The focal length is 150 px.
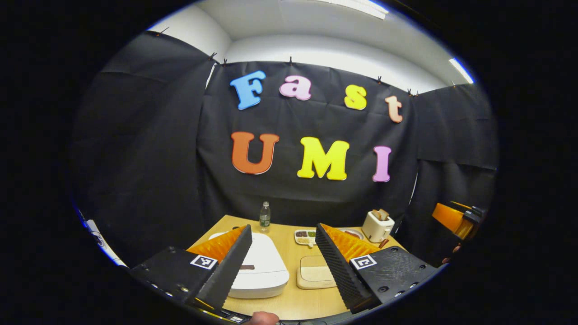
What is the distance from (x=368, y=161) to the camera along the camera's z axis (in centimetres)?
88.3

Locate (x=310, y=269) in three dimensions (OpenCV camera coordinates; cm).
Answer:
(8.4, 44.3, 38.8)

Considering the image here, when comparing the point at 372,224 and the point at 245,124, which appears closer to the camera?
the point at 372,224

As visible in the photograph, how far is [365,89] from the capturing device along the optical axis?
85.5cm

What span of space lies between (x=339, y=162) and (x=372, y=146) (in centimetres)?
28.6

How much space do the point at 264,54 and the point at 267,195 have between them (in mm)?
1265

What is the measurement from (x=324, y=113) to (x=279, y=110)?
0.30 m

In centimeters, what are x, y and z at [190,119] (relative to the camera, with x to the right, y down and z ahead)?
(-61.4, -31.0, 72.2)

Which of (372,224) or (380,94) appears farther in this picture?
(380,94)

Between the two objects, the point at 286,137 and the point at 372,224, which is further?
the point at 286,137

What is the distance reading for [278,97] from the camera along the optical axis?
34.25 inches

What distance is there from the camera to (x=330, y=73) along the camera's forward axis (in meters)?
0.84

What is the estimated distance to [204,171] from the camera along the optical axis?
854 mm

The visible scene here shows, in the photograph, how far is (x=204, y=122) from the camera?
0.83 meters

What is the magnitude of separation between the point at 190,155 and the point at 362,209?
1243 millimetres

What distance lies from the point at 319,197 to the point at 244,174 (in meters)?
0.50

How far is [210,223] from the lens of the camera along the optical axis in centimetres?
86.4

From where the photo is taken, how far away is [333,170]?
0.89m

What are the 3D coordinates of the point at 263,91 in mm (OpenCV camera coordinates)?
(-167, -551, 862)

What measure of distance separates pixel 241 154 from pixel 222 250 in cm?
84.0

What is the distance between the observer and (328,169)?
0.89 meters
